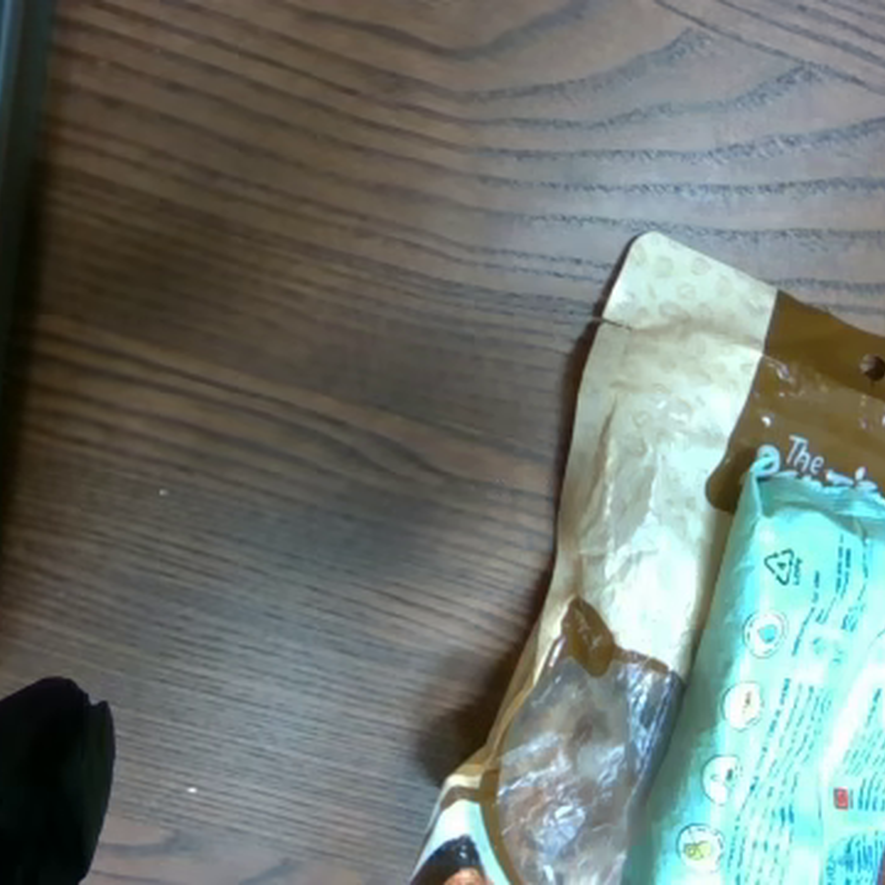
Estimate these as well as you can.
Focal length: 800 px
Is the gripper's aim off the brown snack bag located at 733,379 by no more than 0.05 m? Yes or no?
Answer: no
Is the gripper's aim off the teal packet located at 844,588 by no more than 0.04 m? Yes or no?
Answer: no
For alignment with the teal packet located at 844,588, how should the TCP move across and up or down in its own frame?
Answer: To center the teal packet located at 844,588 on the tool axis, the gripper moves 0.095 m right and 0.052 m down.
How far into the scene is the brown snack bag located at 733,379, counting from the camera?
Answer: The estimated depth of the brown snack bag located at 733,379 from the camera is 0.214 m.
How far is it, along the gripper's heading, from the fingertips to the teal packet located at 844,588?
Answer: Counting only the direction the gripper points, the teal packet located at 844,588 is ahead of the jaw tips by 0.098 m.
